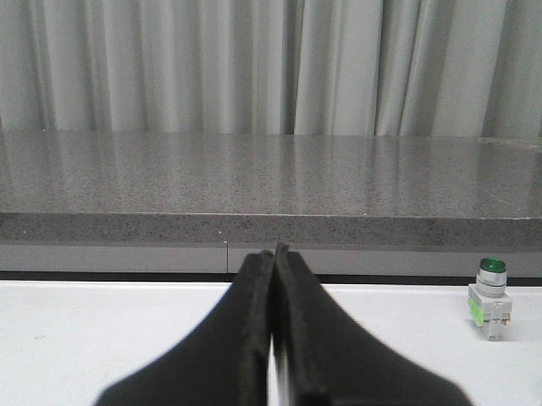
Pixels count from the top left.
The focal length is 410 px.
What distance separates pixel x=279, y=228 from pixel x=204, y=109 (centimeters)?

71.5 cm

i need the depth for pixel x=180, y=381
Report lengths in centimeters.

6.1 cm

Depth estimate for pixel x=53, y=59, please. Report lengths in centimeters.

109.0 cm

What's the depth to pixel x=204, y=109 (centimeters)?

115.8 cm

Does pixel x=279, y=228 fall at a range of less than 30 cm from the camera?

no

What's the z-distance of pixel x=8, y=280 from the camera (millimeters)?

550 mm

